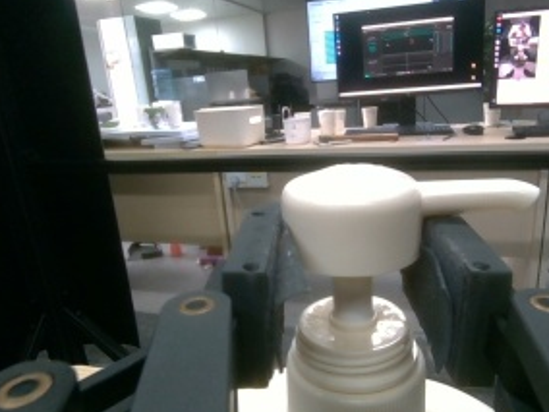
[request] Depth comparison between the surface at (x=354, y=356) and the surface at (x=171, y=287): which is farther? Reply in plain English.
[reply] Measured from the camera, the farther of the surface at (x=354, y=356) and the surface at (x=171, y=287) is the surface at (x=171, y=287).
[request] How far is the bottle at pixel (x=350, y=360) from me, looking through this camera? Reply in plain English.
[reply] The bottle at pixel (x=350, y=360) is at a depth of 9 centimeters.
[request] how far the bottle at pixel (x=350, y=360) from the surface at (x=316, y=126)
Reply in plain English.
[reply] The vector from the bottle at pixel (x=350, y=360) to the surface at (x=316, y=126) has a length of 199 centimeters.
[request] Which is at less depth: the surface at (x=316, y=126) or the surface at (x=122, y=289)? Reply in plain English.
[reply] Comparing the surface at (x=316, y=126) with the surface at (x=122, y=289), the nearer to the camera is the surface at (x=122, y=289).
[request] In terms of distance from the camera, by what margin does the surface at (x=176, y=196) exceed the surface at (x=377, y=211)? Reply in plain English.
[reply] The additional distance from the camera to the surface at (x=176, y=196), beyond the surface at (x=377, y=211), is 174 centimeters.
